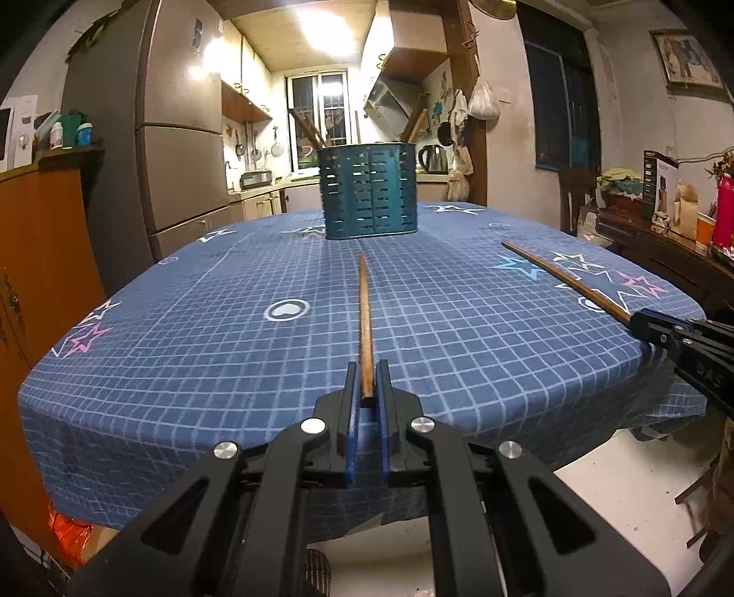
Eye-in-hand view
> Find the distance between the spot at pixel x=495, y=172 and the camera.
1.303 meters
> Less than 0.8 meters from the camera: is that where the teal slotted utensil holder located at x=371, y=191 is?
Yes
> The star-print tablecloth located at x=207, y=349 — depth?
0.169 meters
